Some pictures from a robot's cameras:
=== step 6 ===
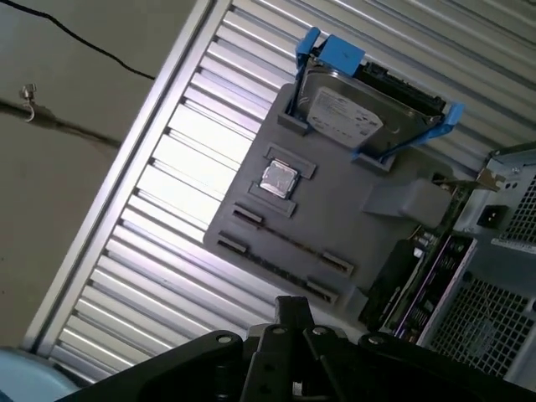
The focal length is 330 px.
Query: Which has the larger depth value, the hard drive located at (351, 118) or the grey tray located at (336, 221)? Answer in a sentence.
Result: That's the grey tray.
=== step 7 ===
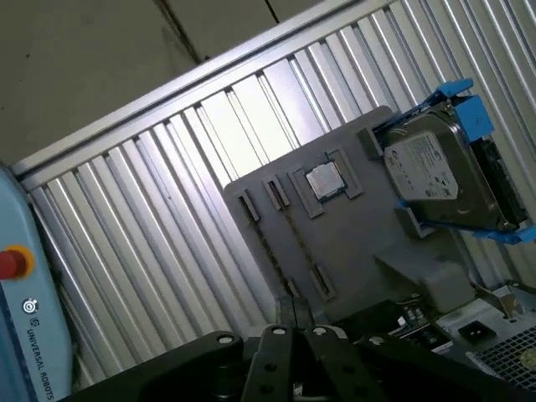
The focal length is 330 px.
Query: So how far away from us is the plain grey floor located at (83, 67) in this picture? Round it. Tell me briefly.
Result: About 106 centimetres.
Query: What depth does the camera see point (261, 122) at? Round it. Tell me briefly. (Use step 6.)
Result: About 38 centimetres from the camera.
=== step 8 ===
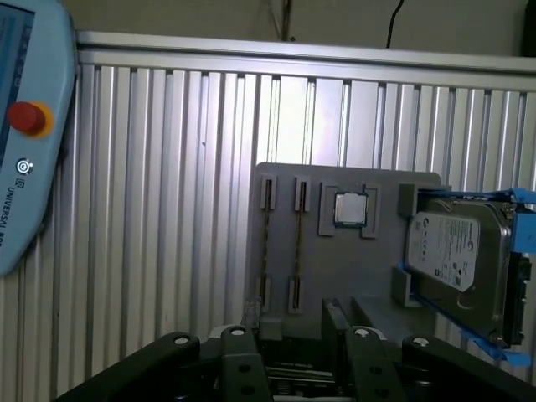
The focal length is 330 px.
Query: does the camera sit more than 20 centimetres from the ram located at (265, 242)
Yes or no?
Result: yes
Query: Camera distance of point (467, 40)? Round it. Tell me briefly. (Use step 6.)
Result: Approximately 37 centimetres.
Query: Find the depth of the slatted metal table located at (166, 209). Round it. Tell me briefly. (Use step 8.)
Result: 37 centimetres.
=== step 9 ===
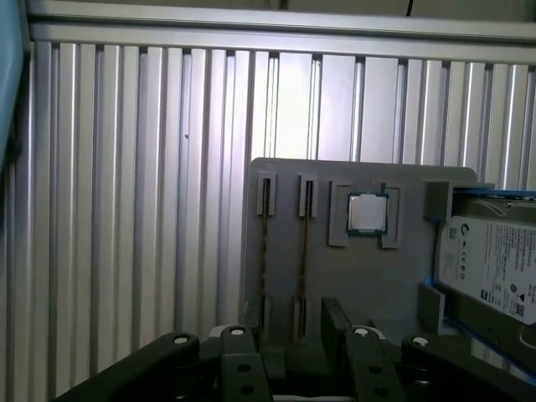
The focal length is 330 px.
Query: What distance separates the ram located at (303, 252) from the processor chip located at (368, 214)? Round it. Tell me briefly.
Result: Best guess: 7 centimetres.
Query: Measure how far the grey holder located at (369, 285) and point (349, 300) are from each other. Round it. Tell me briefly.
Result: Looks like 2 centimetres.
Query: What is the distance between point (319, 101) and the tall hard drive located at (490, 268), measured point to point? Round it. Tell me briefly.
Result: 19 centimetres or so.
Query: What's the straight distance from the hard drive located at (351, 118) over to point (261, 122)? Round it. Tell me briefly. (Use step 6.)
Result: Close to 13 centimetres.
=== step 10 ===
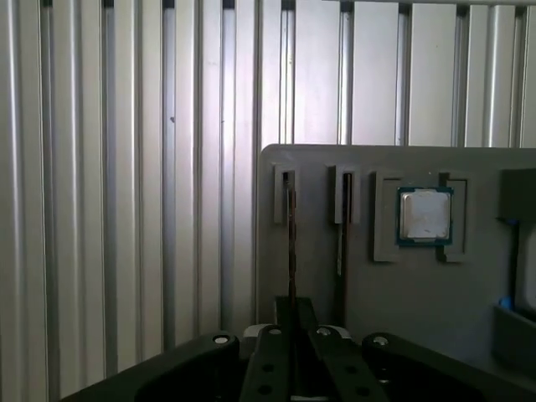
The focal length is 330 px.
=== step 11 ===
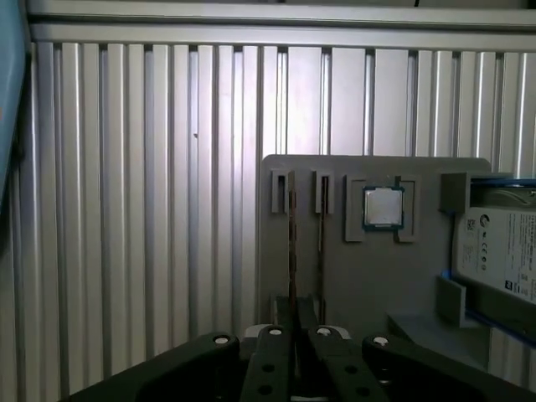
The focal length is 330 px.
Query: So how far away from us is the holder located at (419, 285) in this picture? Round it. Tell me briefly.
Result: 30 centimetres or so.
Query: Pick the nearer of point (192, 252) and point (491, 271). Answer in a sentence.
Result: Point (491, 271) is nearer.
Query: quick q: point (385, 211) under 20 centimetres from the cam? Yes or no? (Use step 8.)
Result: no
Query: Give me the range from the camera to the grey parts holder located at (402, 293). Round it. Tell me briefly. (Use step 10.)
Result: Estimated at 22 centimetres.
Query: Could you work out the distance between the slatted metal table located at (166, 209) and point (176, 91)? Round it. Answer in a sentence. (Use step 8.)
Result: The distance is about 13 centimetres.
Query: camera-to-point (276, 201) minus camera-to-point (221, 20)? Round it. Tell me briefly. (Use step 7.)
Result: Close to -69 centimetres.
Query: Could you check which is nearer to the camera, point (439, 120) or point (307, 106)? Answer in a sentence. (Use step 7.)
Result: Point (439, 120) is closer to the camera.
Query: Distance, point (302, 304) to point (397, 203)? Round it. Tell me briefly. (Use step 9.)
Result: approx 12 centimetres
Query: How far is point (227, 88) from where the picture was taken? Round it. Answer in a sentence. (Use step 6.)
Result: I'd estimate 38 centimetres.
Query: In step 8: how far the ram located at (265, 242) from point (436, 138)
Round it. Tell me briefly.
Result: Around 22 centimetres.
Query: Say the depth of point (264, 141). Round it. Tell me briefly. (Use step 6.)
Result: Depth: 37 centimetres.
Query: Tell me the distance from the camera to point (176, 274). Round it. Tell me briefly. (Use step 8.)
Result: Estimated at 38 centimetres.
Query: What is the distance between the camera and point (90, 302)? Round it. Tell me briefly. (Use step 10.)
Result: About 23 centimetres.
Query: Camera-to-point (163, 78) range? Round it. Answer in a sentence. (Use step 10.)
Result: I'd estimate 22 centimetres.
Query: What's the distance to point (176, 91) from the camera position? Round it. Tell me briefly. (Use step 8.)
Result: 37 centimetres.
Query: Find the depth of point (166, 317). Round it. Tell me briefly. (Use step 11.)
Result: Roughly 30 centimetres from the viewpoint.
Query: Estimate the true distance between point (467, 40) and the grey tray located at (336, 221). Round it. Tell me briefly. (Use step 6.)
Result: ~26 centimetres
